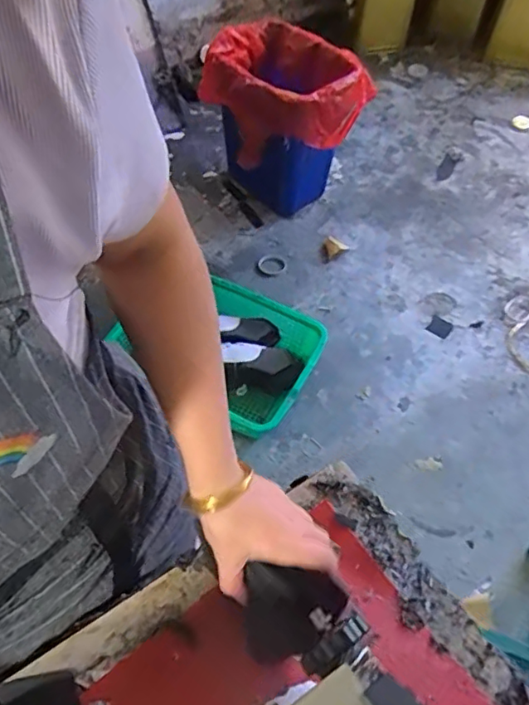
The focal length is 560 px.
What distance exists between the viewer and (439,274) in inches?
68.18

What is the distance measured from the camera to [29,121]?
188mm

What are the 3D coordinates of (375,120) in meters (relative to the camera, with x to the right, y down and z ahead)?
(0.427, -0.894, 2.159)

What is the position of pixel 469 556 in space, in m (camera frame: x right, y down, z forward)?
(0.465, 0.463, 1.268)

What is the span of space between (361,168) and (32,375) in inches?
79.13

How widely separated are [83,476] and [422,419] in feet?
4.194

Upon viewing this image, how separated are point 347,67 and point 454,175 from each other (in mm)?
629

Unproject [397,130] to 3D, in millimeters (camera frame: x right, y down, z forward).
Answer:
(507, -845, 2133)

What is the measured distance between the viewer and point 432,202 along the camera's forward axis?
75.41 inches

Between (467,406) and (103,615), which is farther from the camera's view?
(467,406)

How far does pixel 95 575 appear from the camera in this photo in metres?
0.444

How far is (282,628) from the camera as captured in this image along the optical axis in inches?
17.86

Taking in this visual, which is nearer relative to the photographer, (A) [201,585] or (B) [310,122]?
(A) [201,585]

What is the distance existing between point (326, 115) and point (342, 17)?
110.7cm

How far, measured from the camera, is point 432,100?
2263 millimetres

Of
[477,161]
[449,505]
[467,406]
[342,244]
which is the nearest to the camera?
[449,505]

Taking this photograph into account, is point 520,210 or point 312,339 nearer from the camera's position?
point 312,339

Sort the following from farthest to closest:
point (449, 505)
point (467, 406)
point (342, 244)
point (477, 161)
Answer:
point (477, 161) > point (342, 244) > point (467, 406) > point (449, 505)

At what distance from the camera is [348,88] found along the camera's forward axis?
1.528 metres

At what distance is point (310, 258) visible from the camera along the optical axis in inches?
68.58

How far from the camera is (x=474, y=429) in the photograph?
142.1cm

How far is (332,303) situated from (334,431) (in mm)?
408

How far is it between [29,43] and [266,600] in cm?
42.0
